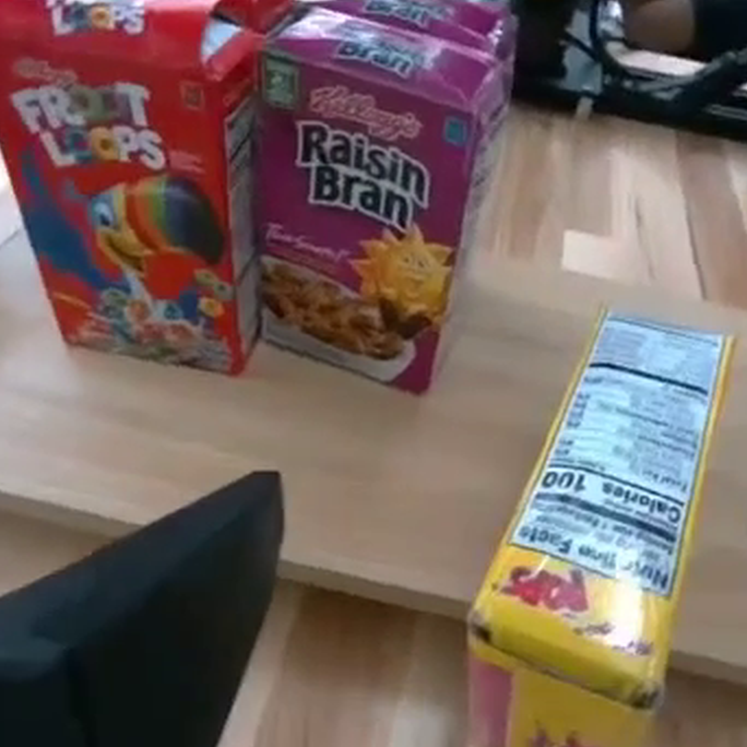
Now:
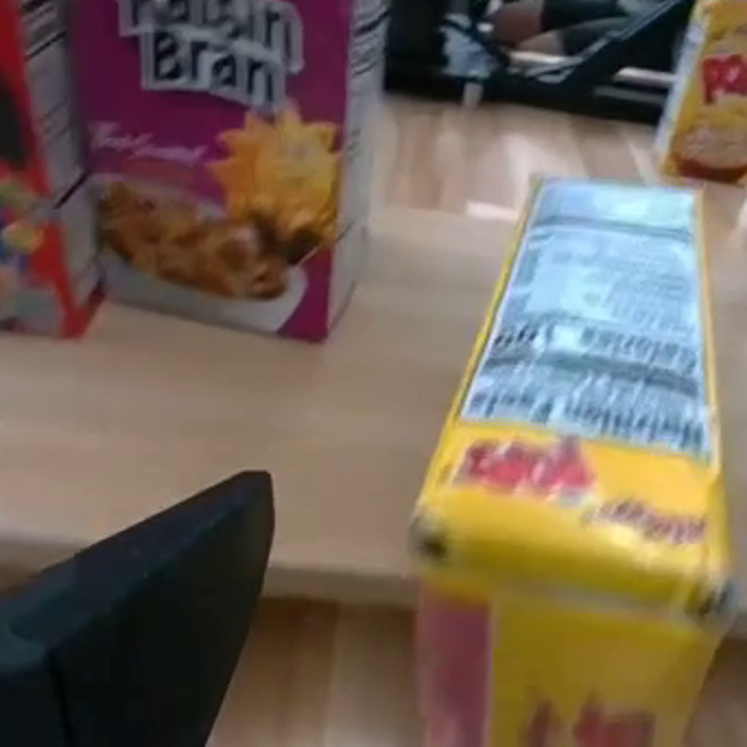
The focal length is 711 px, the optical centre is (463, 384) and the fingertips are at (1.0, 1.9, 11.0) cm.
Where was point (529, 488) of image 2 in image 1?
[548, 602]
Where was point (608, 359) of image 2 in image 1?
[617, 510]
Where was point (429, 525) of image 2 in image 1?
[481, 620]
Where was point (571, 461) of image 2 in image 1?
[577, 587]
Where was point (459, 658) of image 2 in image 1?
[493, 696]
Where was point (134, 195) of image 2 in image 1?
[291, 273]
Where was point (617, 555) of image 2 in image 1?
[593, 657]
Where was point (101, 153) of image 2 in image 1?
[270, 243]
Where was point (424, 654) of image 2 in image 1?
[473, 685]
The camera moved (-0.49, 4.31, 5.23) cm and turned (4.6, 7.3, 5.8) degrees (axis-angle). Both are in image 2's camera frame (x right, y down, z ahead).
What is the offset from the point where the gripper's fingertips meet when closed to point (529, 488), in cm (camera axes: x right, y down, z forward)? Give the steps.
Match in image 1: (548, 602)
Lens distortion: small
With the camera's turn undone = (548, 602) rotated by (-4.6, -7.3, -5.8) degrees = (483, 658)
Disparity in y = 658 − 488 = 170 px
Pixels from centre = 658 − 384 = 274 px
Depth = (focal length × move down − pixels from centre × move ahead) ÷ disparity = (711 × 4.31 − 274 × 5.23) ÷ 170 = (3064.41 − 1433.02) ÷ 170 = 1631.39 ÷ 170 = 9.6 cm
Right of the camera = (x − centre x) × depth ÷ focal length = (529 − 463) × 9.6 ÷ 711 = 0.9 cm
Down from the camera = (y − centre y) × depth ÷ focal length = (488 − 384) × 9.6 ÷ 711 = 1.4 cm
From the fingertips = (right, down, depth) − fingertips = (0.9, 1.4, 9.6) − (1.0, 1.9, 11.0) = (-0.1, -0.5, -1.4) cm
Is that point where the fingertips would close? yes
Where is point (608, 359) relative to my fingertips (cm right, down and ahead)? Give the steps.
Match in image 1: (617, 510)
Lens distortion: small
With the camera's turn undone = (617, 510) rotated by (-4.6, -7.3, -5.8) degrees = (541, 555)
Disparity in y = 555 − 359 = 196 px
Pixels from centre = 555 − 384 = 171 px
Depth = (focal length × move down − pixels from centre × move ahead) ÷ disparity = (711 × 4.31 − 171 × 5.23) ÷ 196 = (3064.41 − 894.33) ÷ 196 = 2170.08 ÷ 196 = 11.1 cm
Right of the camera = (x − centre x) × depth ÷ focal length = (608 − 463) × 11.1 ÷ 711 = 2.3 cm
Down from the camera = (y − centre y) × depth ÷ focal length = (359 − 384) × 11.1 ÷ 711 = -0.4 cm
From the fingertips = (right, down, depth) − fingertips = (2.3, -0.4, 11.1) − (1.0, 1.9, 11.0) = (1.3, -2.3, 0.1) cm
Is that point where the fingertips would close? no
